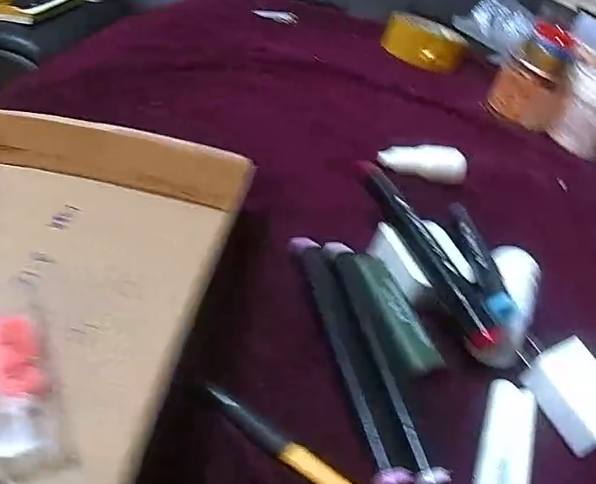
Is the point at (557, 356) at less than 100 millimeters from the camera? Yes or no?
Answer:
no
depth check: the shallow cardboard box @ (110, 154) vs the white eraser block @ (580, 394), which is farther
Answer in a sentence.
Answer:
Of the pair the shallow cardboard box @ (110, 154) and the white eraser block @ (580, 394), the one farther out is the shallow cardboard box.
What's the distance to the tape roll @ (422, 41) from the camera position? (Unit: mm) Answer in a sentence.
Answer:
The distance from the camera to the tape roll @ (422, 41) is 623 millimeters.
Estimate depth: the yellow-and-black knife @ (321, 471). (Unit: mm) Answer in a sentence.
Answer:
The estimated depth of the yellow-and-black knife @ (321, 471) from the camera is 184 millimeters.
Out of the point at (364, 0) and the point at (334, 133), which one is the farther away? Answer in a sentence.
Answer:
In this photo, of the point at (364, 0) and the point at (334, 133), the more distant one is the point at (364, 0).
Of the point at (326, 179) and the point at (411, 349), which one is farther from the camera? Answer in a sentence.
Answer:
Of the point at (411, 349) and the point at (326, 179), the more remote from the camera is the point at (326, 179).
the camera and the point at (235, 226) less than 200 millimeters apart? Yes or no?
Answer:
no
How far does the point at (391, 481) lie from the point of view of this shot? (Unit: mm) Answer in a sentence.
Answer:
From the lens, the point at (391, 481) is about 186 millimeters away.
